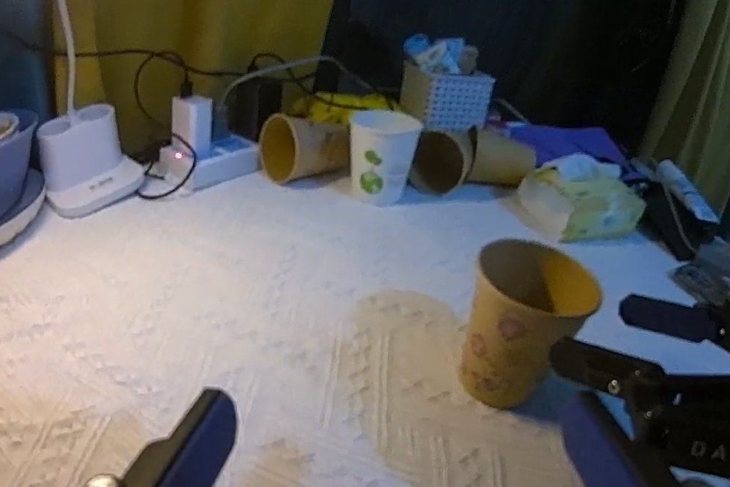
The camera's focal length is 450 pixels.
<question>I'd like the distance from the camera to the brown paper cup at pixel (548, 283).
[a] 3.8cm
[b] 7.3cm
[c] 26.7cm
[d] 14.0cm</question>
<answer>c</answer>
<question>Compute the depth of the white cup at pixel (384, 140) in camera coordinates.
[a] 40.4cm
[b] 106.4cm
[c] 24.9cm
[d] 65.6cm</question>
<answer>a</answer>
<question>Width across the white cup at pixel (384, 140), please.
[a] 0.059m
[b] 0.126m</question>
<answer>a</answer>
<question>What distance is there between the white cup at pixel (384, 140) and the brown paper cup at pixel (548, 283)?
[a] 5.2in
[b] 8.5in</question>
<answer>b</answer>
